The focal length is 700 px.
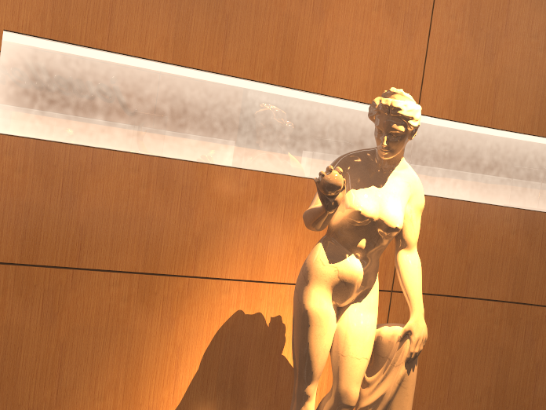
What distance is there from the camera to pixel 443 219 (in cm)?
362

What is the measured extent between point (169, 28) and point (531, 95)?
6.45 ft

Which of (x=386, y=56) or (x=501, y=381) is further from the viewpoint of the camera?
(x=501, y=381)

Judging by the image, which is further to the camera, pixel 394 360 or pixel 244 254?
pixel 244 254

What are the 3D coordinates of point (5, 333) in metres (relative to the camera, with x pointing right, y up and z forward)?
(-1.09, -0.52, 2.90)

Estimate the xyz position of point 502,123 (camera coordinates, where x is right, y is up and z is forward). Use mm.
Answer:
(1231, 436, 3670)

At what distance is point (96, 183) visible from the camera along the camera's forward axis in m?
2.97

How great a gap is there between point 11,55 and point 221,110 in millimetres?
885

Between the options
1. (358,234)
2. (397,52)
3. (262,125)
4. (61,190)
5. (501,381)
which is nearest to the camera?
(358,234)

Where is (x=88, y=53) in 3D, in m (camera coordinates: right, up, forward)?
(-0.76, 0.62, 2.92)

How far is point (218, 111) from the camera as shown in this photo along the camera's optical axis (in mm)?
3143

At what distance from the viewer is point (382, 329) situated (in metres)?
2.86

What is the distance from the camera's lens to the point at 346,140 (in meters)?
3.39

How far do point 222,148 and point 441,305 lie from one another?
146 cm

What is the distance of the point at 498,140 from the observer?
368 centimetres

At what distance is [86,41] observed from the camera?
2909 mm

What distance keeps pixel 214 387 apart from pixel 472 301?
4.79ft

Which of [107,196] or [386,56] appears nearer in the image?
[107,196]

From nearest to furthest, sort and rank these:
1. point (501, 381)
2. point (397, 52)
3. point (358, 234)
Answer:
point (358, 234), point (397, 52), point (501, 381)

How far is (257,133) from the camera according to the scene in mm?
3218

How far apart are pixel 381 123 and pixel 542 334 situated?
6.13 ft

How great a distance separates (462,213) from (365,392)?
1232 mm

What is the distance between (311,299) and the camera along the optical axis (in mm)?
2739
